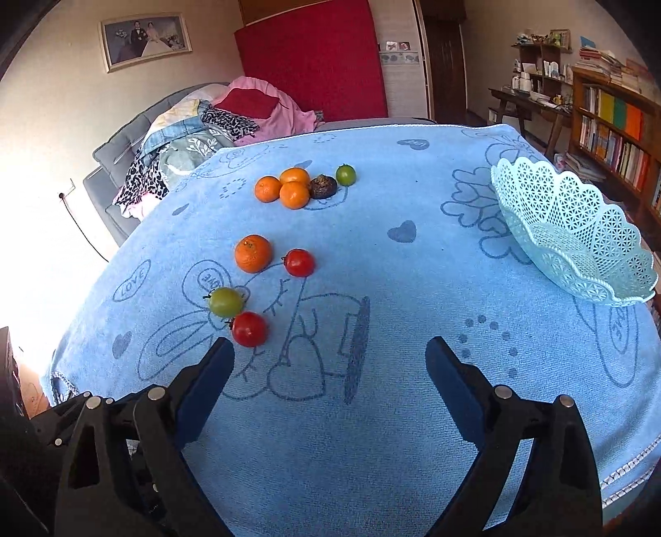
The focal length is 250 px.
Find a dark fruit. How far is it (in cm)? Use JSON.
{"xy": [323, 187], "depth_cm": 32.1}
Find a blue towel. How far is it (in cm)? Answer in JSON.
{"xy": [372, 413], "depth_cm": 14.5}
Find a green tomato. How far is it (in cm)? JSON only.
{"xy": [346, 174], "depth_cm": 33.3}
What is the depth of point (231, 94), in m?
1.586
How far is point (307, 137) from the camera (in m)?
0.557
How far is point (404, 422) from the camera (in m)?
0.136
